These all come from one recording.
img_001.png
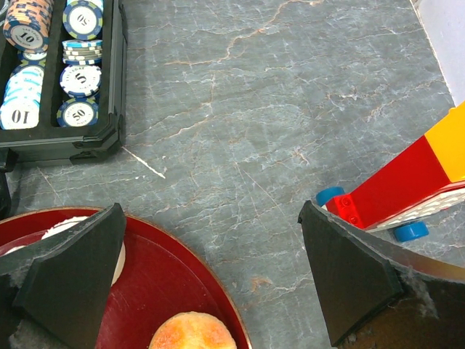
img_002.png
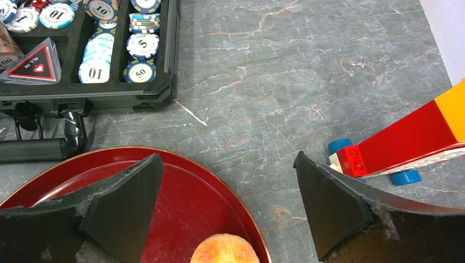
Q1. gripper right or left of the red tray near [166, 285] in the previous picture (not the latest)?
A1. right

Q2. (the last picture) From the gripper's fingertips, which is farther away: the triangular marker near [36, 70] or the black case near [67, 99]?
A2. triangular marker

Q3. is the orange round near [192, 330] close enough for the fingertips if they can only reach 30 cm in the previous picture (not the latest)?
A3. yes

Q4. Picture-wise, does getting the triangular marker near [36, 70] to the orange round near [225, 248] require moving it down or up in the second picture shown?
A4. down

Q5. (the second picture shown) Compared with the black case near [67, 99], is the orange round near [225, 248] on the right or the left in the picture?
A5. right

